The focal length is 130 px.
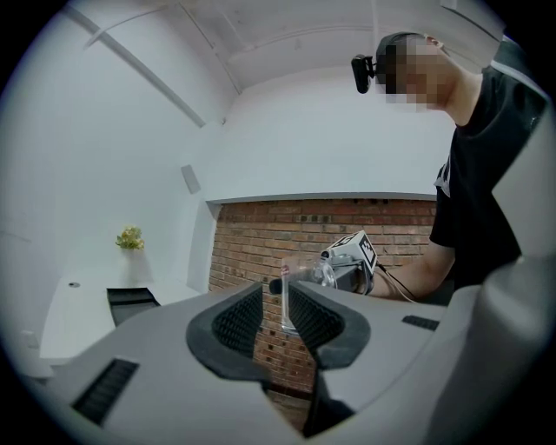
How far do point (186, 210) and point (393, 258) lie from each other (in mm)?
1448

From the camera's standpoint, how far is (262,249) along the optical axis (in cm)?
85.2

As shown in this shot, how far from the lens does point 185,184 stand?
36.06 inches

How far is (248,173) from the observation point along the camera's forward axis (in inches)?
33.60

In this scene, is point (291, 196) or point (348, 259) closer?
point (348, 259)

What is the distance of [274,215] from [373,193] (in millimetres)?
598

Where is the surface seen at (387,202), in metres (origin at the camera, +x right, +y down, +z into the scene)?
(0.653, -0.115, 0.645)

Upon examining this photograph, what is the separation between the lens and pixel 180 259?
84.8 centimetres

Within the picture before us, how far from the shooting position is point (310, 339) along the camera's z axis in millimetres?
78

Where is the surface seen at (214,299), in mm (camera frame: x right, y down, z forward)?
(-43, 52, 75)

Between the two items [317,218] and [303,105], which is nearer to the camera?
[317,218]

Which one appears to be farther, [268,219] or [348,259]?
[268,219]

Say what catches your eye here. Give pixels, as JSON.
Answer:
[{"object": "thin clear stick", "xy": [284, 299]}]

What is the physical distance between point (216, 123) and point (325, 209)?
1218mm

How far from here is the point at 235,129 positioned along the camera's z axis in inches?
41.84

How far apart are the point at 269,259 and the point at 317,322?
2.528 ft

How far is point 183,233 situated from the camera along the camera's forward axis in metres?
0.893

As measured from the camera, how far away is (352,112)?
27.63 inches
